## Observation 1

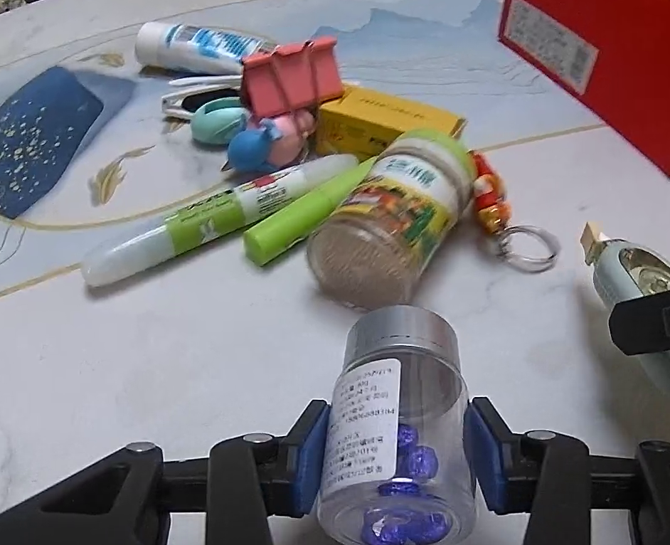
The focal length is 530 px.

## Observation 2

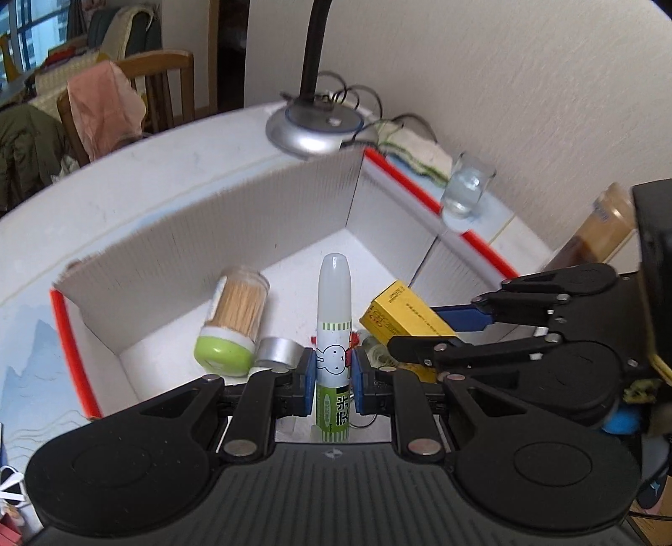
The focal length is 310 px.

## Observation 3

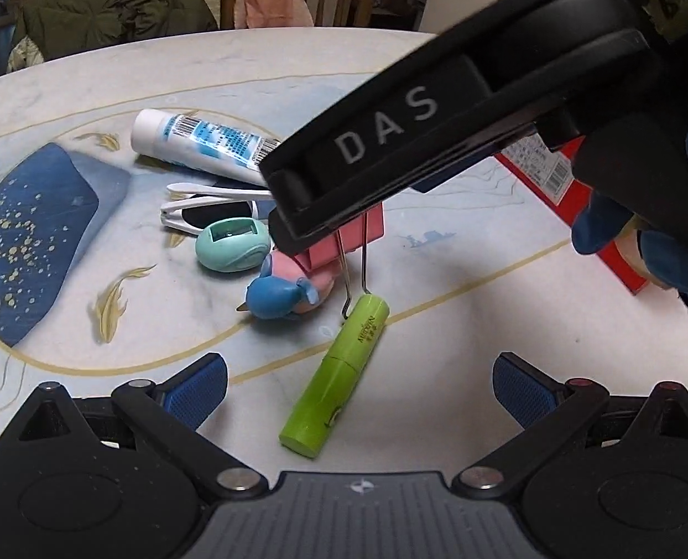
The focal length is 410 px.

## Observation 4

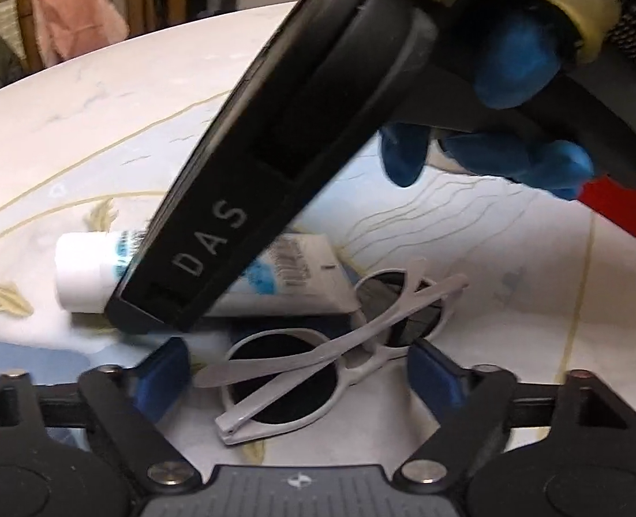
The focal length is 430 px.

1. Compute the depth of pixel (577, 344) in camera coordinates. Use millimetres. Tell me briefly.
Maybe 194 millimeters.
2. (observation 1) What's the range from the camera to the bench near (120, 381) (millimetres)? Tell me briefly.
203 millimeters.
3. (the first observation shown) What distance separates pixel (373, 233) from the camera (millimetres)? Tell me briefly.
I'd say 199 millimeters.
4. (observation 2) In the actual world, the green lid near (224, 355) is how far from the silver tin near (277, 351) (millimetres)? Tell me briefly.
Looks like 39 millimeters.
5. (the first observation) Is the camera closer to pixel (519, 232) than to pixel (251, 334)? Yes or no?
no
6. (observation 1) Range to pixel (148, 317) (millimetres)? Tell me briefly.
It's 224 millimeters away.
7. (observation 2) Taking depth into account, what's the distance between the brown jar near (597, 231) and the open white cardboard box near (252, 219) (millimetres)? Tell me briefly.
Roughly 372 millimeters in a straight line.
